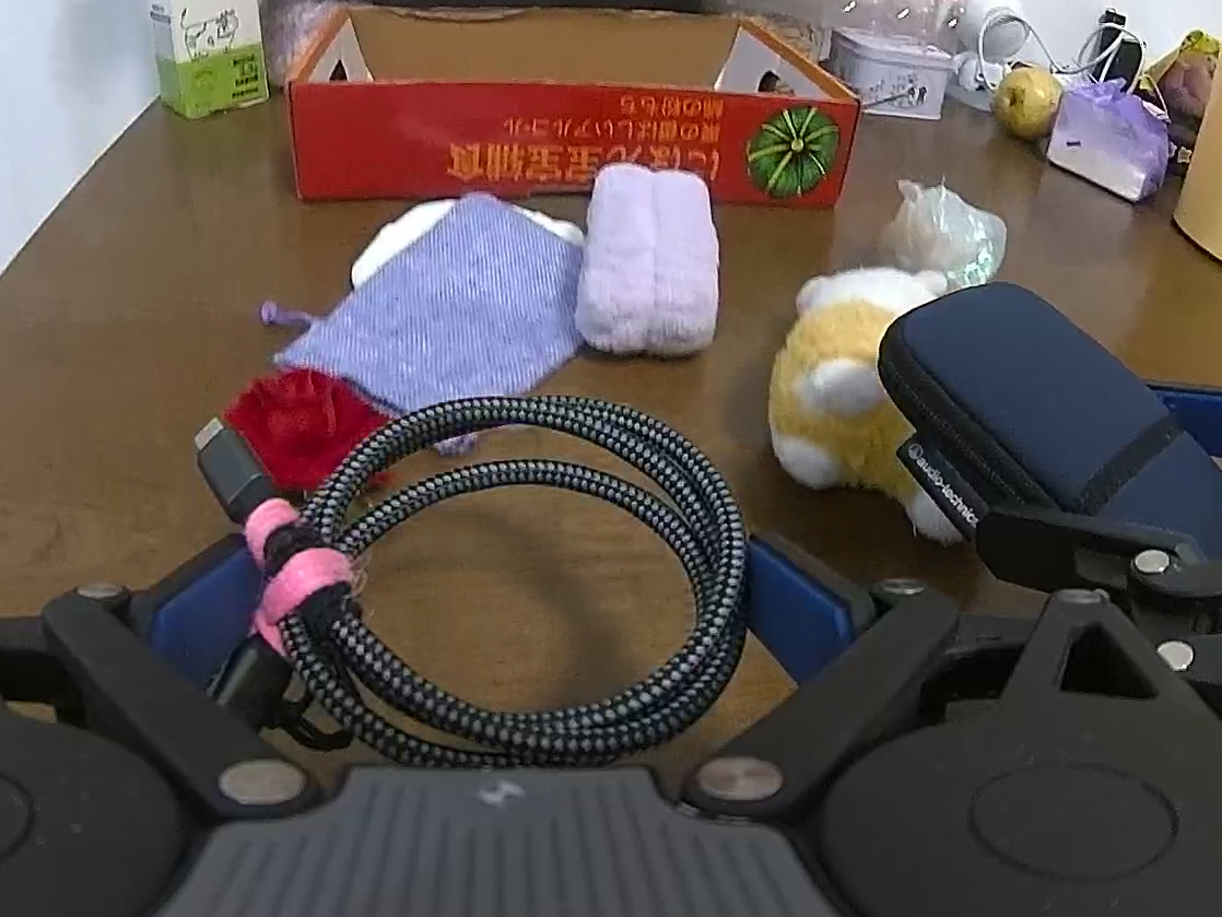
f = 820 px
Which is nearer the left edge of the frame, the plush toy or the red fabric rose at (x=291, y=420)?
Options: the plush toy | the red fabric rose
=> the red fabric rose
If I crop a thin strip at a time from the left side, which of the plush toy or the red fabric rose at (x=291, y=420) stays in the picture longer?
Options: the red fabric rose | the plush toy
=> the plush toy
